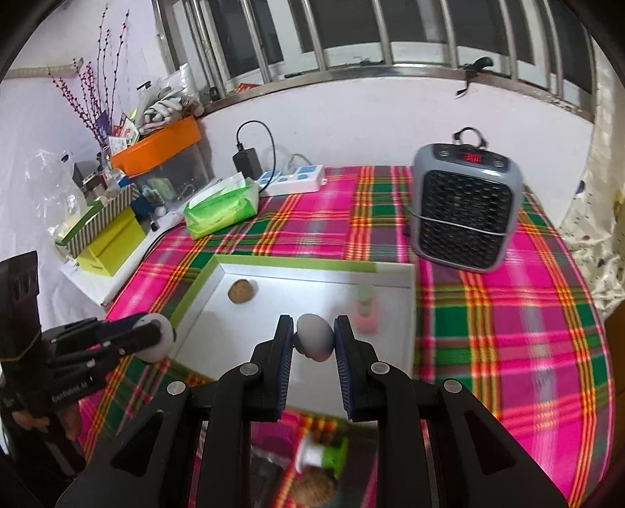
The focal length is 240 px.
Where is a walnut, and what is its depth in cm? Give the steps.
Location: (241, 291)
Opposite edges: (228, 297), (252, 286)
Span in the image = √((252 − 228)² + (297 − 286)²) = 26 px
Physical span ≈ 3.0 cm
Depth = focal length × physical span ÷ span in the image = 240 × 3.0 ÷ 26 = 27.7 cm
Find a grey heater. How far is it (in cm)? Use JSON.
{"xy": [466, 211], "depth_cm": 18.8}
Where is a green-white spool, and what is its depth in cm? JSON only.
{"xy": [320, 455], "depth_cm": 12.5}
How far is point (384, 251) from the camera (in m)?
0.29
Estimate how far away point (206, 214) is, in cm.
39.5
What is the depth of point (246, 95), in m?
0.47
